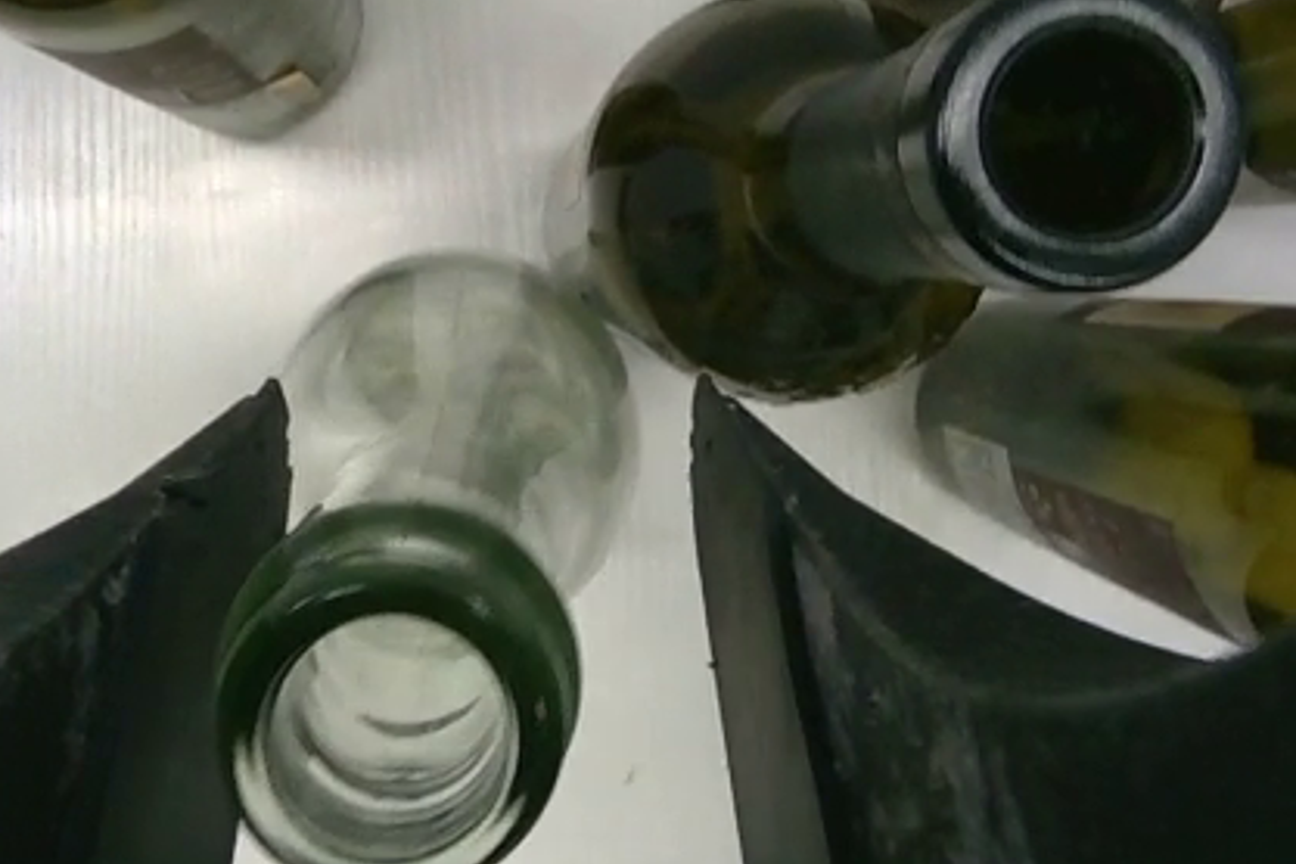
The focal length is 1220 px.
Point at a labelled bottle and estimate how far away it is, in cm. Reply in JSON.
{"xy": [1254, 464], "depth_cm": 23.0}
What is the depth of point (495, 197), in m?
0.396
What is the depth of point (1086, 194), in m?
0.113
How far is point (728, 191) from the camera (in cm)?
19.1
